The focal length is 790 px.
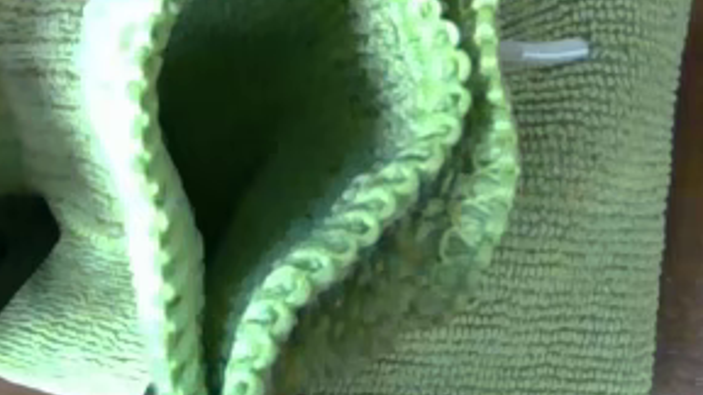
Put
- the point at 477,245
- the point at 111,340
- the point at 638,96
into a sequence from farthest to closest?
1. the point at 111,340
2. the point at 638,96
3. the point at 477,245

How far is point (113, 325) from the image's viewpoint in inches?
7.86

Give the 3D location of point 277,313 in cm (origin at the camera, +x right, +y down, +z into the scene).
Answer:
(-0.8, 1.1, 8.0)

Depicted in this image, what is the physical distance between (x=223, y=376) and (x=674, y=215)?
0.106 metres

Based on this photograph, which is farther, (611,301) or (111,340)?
(111,340)

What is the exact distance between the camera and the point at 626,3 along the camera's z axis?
5.48 inches

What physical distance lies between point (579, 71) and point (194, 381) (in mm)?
92

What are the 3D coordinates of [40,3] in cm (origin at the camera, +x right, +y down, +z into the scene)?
(-7.8, -4.8, 18.6)

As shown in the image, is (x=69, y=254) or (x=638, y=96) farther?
(x=69, y=254)

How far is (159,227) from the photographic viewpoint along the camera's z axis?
7.9cm

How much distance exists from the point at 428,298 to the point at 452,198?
1.3cm

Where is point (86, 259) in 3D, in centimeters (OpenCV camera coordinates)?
(-7.1, 1.7, 20.6)

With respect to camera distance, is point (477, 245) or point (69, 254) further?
point (69, 254)

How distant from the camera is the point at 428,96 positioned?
95 mm

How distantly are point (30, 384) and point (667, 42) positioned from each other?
18.0 cm

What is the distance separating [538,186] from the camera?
0.144 metres

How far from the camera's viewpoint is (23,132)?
0.657 ft

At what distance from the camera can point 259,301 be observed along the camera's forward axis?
0.265ft

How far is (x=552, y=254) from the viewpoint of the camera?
0.144 meters

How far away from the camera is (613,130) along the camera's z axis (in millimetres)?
142

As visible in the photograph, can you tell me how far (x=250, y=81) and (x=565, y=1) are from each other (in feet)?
0.203

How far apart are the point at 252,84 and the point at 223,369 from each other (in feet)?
0.144

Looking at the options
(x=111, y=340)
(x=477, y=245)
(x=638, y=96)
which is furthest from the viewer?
(x=111, y=340)
